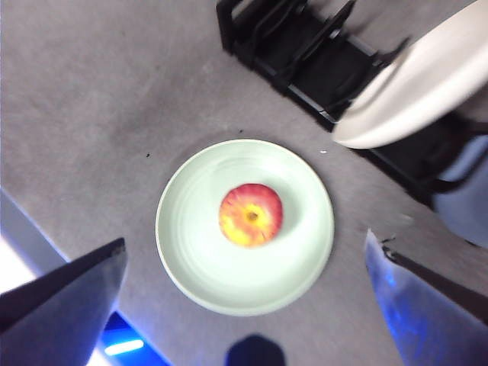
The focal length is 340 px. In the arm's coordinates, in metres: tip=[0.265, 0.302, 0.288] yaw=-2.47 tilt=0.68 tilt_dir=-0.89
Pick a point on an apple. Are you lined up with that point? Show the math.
Apple: pixel (252, 214)
Where the gripper would land if lowered straight down: (248, 277)
Gap right in the picture: about 0.002 m
Gap up in the picture: about 0.059 m
Picture right, in the arm's axes = (cos(yaw), sin(yaw)) = (cos(-2.47), sin(-2.47)) = (-0.783, -0.622)
Picture up, in the arm's axes = (-sin(yaw), cos(yaw)) = (0.622, -0.783)
Move = gap right * picture right + gap up * picture up = 0.002 * (-0.783, -0.622) + 0.059 * (0.622, -0.783) = (0.035, -0.047) m
Target = tip + move = (0.265, 0.302) + (0.035, -0.047) = (0.300, 0.255) m
Distance to move = sqrt(0.035^2 + (-0.047)^2) = 0.059 m
Lined up (within 0.02 m)? 0.059 >= 0.02, so no
